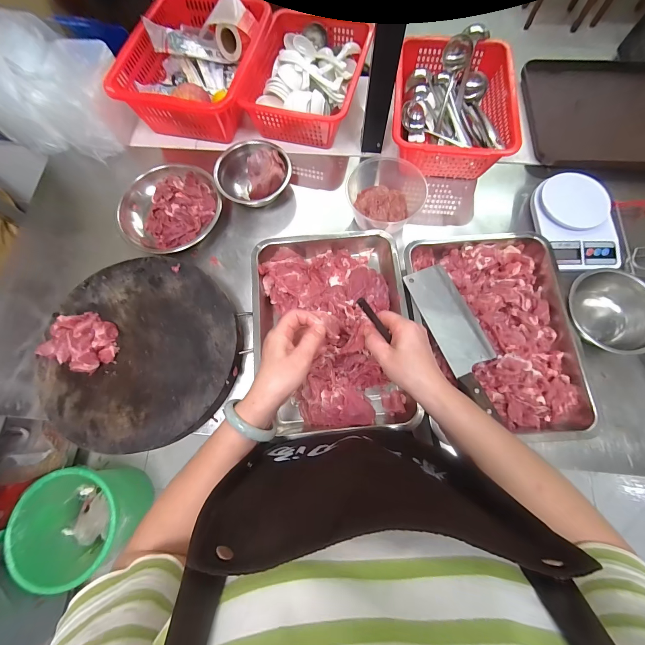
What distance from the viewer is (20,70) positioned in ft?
1.717

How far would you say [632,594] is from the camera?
21.4 cm

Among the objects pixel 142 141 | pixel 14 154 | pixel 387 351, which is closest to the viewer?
pixel 387 351

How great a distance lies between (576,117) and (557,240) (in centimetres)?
31.8

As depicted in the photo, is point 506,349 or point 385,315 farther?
point 506,349

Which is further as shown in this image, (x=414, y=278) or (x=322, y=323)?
(x=414, y=278)

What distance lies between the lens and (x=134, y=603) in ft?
0.748

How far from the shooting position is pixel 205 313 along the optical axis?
522 mm

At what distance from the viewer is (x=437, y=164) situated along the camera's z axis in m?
0.586

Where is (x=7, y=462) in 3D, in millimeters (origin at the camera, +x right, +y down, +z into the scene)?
(-989, 439, 942)

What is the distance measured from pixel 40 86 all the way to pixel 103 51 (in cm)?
14.3

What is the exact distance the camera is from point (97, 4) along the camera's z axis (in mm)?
975

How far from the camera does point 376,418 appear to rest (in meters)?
0.499

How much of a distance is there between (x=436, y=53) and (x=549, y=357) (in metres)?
0.656

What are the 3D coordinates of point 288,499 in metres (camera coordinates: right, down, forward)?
(-0.027, 0.140, 0.239)

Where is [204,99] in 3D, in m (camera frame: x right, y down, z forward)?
(-0.235, -0.444, 0.599)

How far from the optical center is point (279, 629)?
16.1 cm

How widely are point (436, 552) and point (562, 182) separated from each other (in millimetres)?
675

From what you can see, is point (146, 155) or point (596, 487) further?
point (596, 487)

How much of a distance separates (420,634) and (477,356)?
15.37 inches

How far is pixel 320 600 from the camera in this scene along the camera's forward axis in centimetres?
17.0

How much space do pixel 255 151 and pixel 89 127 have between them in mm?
326

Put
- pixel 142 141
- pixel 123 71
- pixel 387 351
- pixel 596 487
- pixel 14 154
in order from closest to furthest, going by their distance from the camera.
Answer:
1. pixel 387 351
2. pixel 123 71
3. pixel 142 141
4. pixel 14 154
5. pixel 596 487
